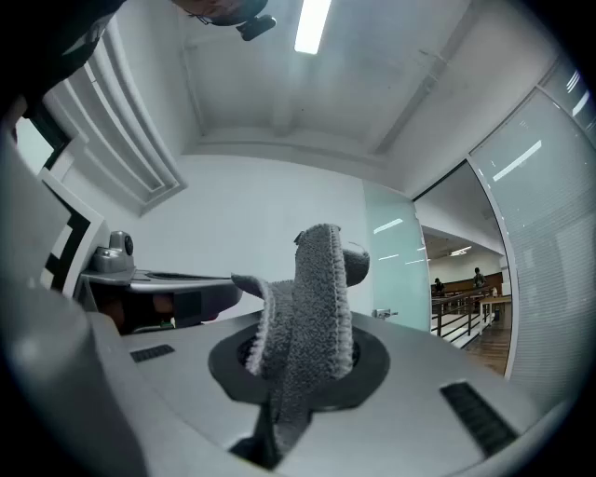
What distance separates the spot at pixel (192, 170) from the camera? Around 1.23 m
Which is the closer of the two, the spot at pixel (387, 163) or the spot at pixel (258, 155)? The spot at pixel (258, 155)
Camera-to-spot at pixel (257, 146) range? Around 1.53 m
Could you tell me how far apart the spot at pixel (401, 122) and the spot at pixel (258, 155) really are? Around 2.17 m
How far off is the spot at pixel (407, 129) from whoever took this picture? Around 1.47 m
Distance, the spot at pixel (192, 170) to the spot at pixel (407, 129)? Around 2.90 m
